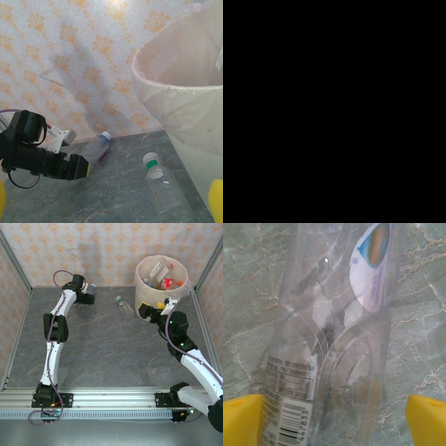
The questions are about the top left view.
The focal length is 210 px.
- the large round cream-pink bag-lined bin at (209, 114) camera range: 0.160 metres
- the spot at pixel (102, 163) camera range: 0.604 metres
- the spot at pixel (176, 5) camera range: 0.420 metres
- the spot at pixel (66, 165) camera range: 0.488 metres
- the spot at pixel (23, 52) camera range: 0.608 metres
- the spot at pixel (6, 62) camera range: 0.650 metres
